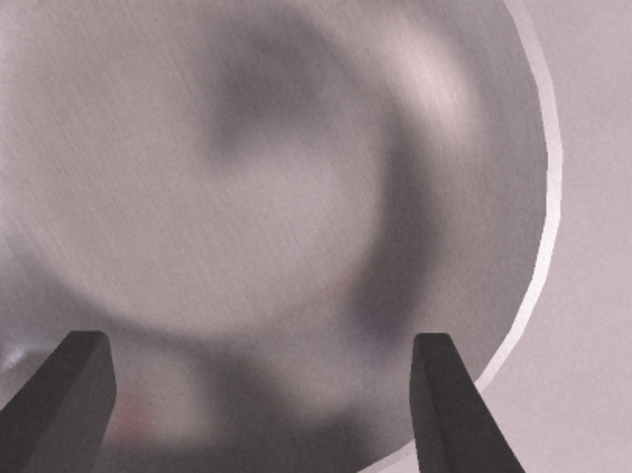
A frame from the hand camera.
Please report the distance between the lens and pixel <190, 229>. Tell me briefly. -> 7.1 inches.
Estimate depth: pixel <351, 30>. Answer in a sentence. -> That's 6.0 inches.
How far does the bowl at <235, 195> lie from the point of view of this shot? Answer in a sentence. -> It's 6.9 inches away.
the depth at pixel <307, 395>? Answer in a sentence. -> It's 7.3 inches away.
